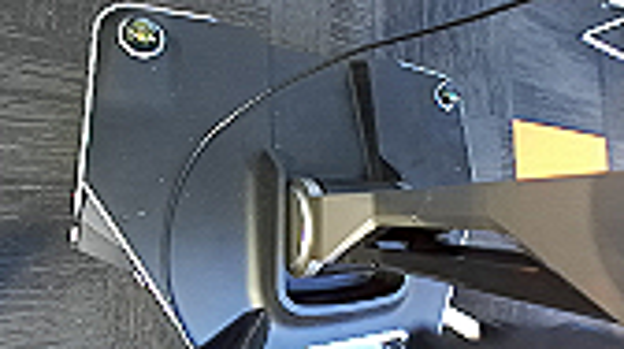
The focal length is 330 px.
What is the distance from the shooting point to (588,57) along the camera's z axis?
1.580 meters

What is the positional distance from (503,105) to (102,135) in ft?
4.285

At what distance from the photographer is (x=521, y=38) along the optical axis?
1336mm

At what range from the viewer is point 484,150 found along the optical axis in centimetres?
116.7

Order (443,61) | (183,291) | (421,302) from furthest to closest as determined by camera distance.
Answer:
(443,61)
(421,302)
(183,291)

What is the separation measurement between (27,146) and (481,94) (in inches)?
50.76

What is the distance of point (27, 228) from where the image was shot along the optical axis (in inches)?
23.17

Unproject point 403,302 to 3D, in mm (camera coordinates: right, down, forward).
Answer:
(154, 194, 540)

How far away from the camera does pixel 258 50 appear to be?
0.513 metres

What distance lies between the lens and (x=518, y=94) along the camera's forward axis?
128.8 centimetres

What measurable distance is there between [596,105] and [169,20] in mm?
1915

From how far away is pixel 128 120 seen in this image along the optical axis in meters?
0.418

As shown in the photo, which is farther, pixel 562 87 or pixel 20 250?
pixel 562 87

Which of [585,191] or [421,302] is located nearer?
[585,191]

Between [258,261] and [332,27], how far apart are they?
0.733 metres

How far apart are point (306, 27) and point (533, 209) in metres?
0.823

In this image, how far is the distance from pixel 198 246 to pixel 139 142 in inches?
5.98

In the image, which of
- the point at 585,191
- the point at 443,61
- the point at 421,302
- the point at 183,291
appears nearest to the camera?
the point at 585,191

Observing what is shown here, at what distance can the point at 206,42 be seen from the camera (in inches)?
18.76

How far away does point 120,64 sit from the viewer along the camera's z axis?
42.1 centimetres

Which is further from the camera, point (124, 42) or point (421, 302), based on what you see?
point (421, 302)

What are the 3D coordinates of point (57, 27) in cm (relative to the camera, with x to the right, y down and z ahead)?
(-47.3, -29.4, 62.8)

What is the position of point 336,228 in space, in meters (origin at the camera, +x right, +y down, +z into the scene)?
(0.032, 0.051, 0.381)
